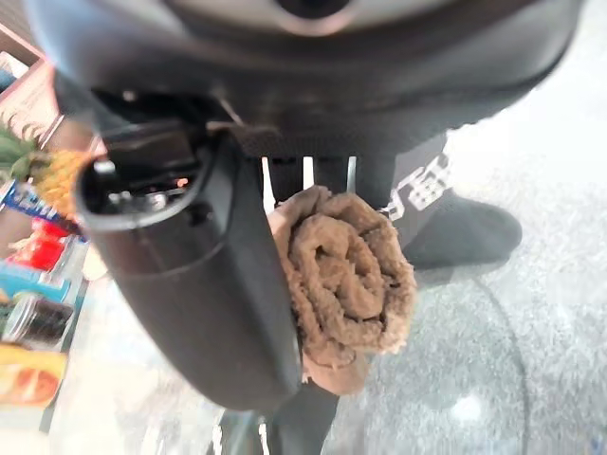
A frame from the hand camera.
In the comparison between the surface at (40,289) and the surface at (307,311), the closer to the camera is the surface at (307,311).
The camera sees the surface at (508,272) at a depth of 425 millimeters.
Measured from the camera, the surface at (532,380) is 366 millimeters away.
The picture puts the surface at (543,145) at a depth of 471 millimeters.
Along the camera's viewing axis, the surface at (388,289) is 99 millimeters out.
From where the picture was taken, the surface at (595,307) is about 351 millimeters away.
